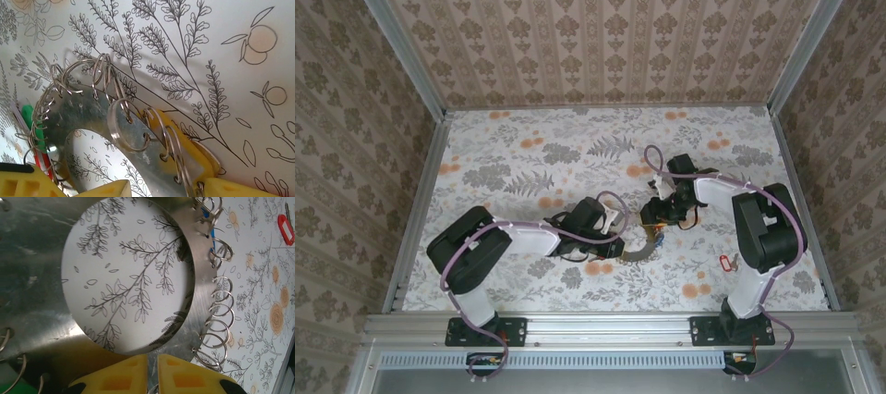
Which side of the fingers is the red tag @ (44,162) on, and how far over? Give it in mm.
Left 110 millimetres.

For alignment with the green tag @ (38,131), is a rightward move of the end effector required?
Nope.

What advance is still needed to bring the fingertips level with the red tag @ (44,162)? Give it in mm.
80 millimetres.

How far does the camera sit from the green tag @ (38,131)? Give it in mm.
173 millimetres.

